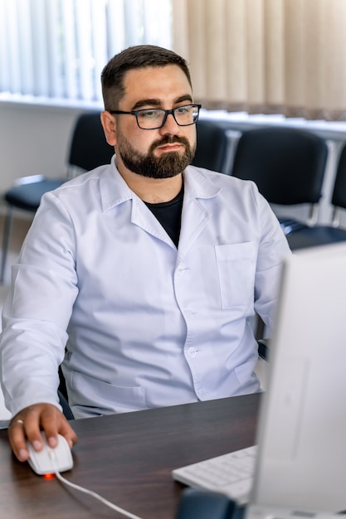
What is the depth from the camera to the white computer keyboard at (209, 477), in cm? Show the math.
Edge pixels: (172, 478), (256, 453)
Physical span parallel to the image plane ≈ 12.5 cm
Span in the image = √((256 − 172)² + (478 − 453)²) = 88 px
Focal length ≈ 850 px
Depth = focal length × physical span / span in the image = 850 × 12.5 / 88 = 120.7 cm
